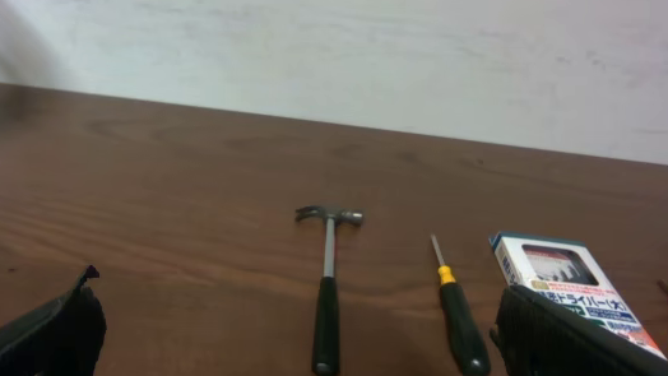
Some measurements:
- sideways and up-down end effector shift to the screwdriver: Right by 4.6 in, then down by 6.1 in.
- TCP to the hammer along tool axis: 11.1 in.
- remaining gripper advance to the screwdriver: 5.3 in.
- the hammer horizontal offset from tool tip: Right by 1.4 in.
